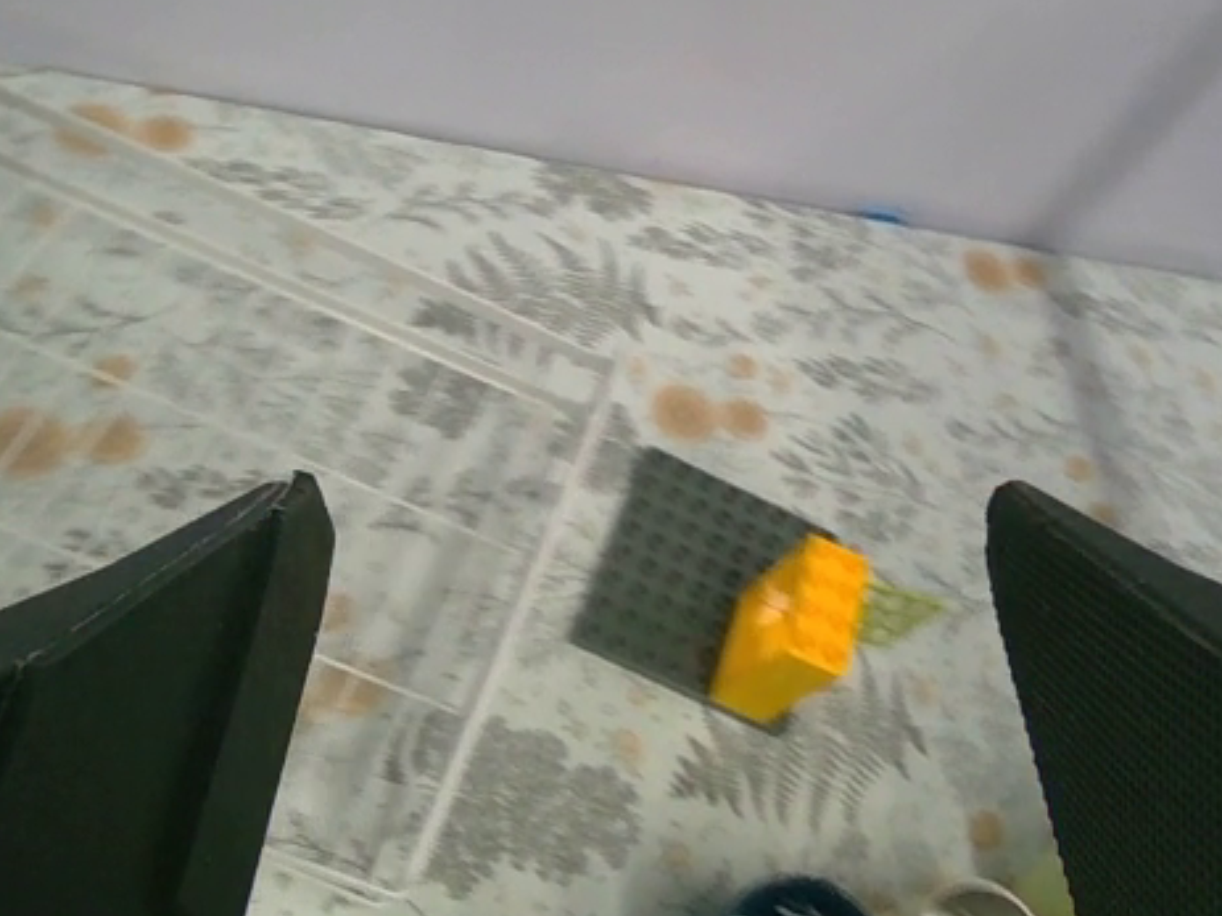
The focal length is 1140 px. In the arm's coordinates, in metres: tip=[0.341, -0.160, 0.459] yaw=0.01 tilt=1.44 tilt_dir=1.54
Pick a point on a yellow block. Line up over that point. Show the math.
Yellow block: at (790, 640)
Spot straight below the gripper: (320, 894)
Gap right in the image ≈ 0.187 m
Gap up in the image ≈ 0.105 m
Image right, in the arm's axes = (cos(yaw), sin(yaw)) = (cos(0.01), sin(0.01)) = (1.000, 0.010)
Image up, in the arm's axes = (-sin(yaw), cos(yaw)) = (-0.010, 1.000)
Move = gap right * image right + gap up * image up = 0.187 * (1.000, 0.010) + 0.105 * (-0.010, 1.000) = (0.186, 0.107) m
New position = tip + move = (0.341, -0.160) + (0.186, 0.107) = (0.527, -0.053) m
Length of the move = sqrt(0.186^2 + 0.107^2) = 0.215 m
Lined up to begin with (within 0.02 m)? 0.215 >= 0.02, so no
